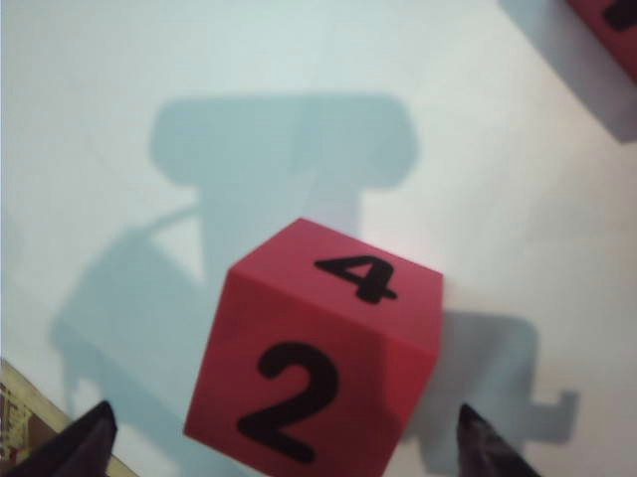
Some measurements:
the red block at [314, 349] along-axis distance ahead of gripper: 0.5 in
